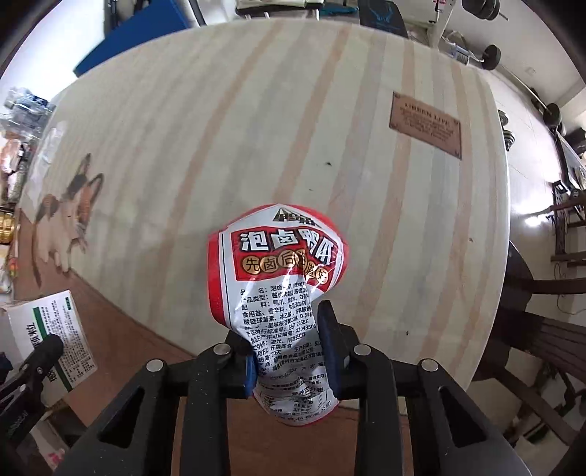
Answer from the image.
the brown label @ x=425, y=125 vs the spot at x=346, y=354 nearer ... spot at x=346, y=354
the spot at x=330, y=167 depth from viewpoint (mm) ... 152
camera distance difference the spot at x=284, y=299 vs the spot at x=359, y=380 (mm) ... 24
